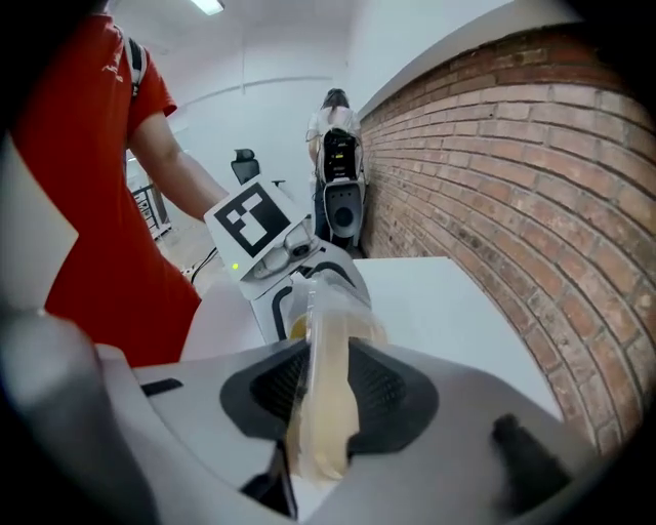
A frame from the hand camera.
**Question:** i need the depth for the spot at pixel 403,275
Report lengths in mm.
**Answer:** 328 mm

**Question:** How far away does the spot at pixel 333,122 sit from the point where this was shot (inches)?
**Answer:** 37.1 in

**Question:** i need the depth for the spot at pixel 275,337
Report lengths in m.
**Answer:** 0.156 m

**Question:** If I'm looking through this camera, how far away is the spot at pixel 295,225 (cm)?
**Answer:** 15.1 cm

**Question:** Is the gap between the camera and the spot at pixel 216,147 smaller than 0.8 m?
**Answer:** nope

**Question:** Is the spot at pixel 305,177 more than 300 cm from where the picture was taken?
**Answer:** nope

